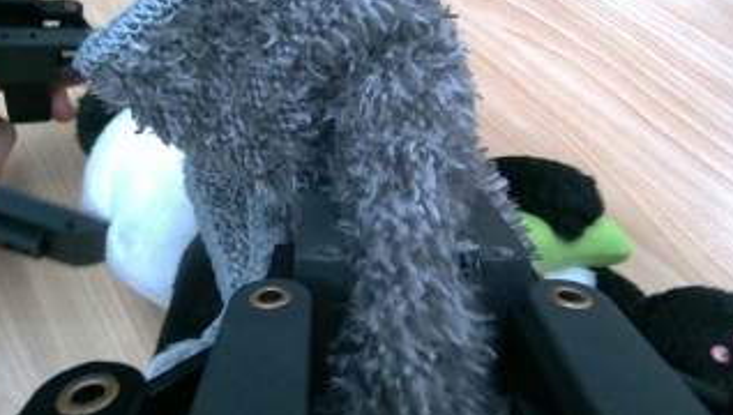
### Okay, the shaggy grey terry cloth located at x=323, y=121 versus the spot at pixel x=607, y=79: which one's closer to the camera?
the shaggy grey terry cloth located at x=323, y=121

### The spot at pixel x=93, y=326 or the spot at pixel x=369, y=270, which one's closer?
the spot at pixel x=369, y=270

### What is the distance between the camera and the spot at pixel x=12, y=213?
15.7cm

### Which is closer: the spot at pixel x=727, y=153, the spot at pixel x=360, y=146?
the spot at pixel x=360, y=146

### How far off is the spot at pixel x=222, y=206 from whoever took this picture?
11.8cm

